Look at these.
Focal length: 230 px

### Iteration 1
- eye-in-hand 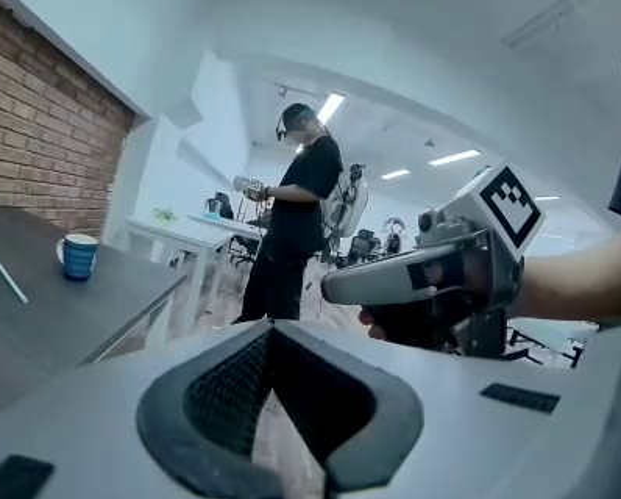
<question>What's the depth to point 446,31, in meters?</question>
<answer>1.55 m</answer>
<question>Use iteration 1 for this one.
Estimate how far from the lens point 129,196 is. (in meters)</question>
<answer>1.22 m</answer>

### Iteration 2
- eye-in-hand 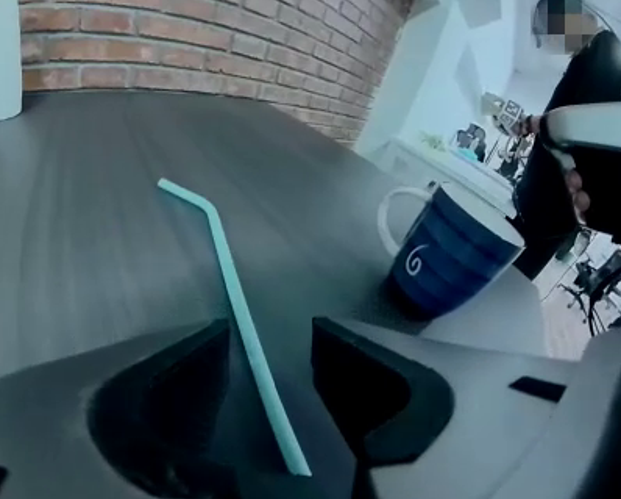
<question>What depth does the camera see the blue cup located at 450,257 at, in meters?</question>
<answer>0.15 m</answer>
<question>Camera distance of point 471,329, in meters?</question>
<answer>0.22 m</answer>

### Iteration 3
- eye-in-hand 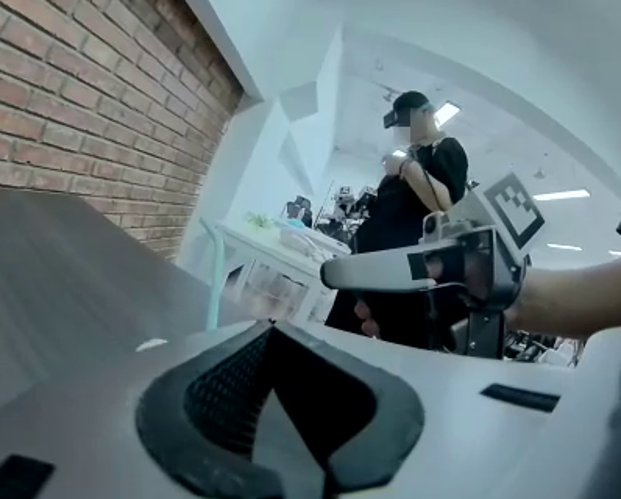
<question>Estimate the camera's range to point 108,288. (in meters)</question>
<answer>0.28 m</answer>
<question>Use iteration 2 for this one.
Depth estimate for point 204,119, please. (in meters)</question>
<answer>0.35 m</answer>
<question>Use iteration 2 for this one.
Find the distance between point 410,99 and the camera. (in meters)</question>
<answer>0.95 m</answer>
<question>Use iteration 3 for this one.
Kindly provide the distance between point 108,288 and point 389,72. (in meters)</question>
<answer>3.60 m</answer>
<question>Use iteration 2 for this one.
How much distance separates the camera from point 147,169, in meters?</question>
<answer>0.20 m</answer>
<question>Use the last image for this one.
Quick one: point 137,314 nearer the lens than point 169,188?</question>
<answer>Yes</answer>
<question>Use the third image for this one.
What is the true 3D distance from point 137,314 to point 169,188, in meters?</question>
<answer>0.80 m</answer>
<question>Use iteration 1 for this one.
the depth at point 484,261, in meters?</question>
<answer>0.16 m</answer>
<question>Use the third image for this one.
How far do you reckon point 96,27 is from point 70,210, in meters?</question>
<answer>0.46 m</answer>
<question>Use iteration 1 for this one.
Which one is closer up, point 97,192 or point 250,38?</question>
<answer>Point 97,192</answer>
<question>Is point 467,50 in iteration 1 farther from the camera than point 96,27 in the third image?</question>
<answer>Yes</answer>
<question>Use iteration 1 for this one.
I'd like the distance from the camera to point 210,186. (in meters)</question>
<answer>3.68 m</answer>
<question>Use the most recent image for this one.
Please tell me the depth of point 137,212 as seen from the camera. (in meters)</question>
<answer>0.76 m</answer>
